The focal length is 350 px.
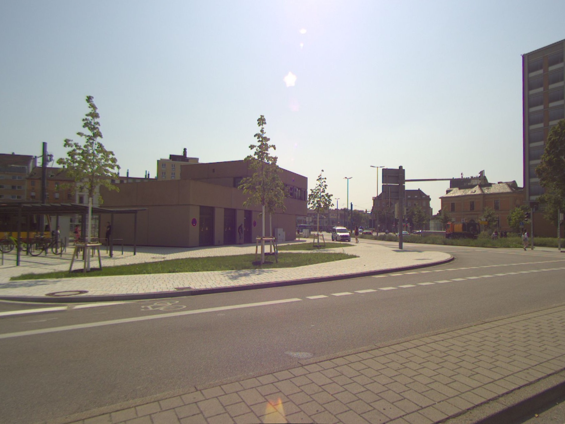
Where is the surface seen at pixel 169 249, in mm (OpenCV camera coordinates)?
(-6732, 2162, 20893)

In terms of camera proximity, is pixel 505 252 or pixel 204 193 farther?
pixel 204 193

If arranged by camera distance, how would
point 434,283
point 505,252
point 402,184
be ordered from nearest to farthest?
point 434,283
point 505,252
point 402,184

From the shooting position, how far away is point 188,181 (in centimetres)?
2411

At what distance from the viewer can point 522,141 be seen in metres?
73.6

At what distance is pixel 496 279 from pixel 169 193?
21.0m

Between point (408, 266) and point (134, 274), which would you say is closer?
point (134, 274)

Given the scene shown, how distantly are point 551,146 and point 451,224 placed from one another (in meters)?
17.1

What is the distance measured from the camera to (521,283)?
27.6ft

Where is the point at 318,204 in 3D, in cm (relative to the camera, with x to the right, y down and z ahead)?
(275, -54, 2663)

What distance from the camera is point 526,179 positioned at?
239 feet

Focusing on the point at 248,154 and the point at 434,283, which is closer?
the point at 434,283

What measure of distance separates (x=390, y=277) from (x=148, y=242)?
20.5 metres

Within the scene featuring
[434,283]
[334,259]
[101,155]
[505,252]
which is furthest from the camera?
[505,252]

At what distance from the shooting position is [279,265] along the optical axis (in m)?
12.5

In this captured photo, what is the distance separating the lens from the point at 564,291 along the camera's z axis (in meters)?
7.30

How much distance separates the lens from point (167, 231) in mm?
24625

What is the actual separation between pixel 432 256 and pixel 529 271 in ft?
17.1

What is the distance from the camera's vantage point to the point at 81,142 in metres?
11.6

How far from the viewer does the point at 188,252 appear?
780 inches

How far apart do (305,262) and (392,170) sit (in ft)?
54.3

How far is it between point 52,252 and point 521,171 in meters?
84.6

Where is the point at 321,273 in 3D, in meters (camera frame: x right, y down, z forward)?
(1.14, 1.70, 10.03)
